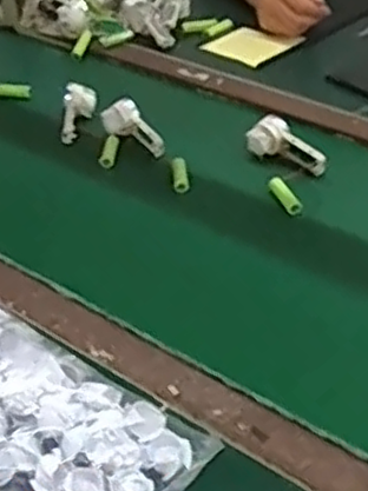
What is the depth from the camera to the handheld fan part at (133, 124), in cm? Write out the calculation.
Opposite edges: (113, 102), (157, 158)
Actual size parallel to the image plane ≈ 8.1 cm
Size in pixels = sqrt((157 - 113)^2 + (158 - 102)^2) = 71 px
Focal length ≈ 840 px
Distance from the camera = focal length * actual size / size in pixels = 840 * 8.1 / 71 = 95.8 cm
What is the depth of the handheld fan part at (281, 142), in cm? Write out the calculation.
Opposite edges: (245, 133), (327, 161)
Actual size parallel to the image plane ≈ 9.4 cm
Size in pixels = sqrt((327 - 245)^2 + (161 - 133)^2) = 87 px
Distance from the camera = focal length * actual size / size in pixels = 840 * 9.4 / 87 = 90.8 cm
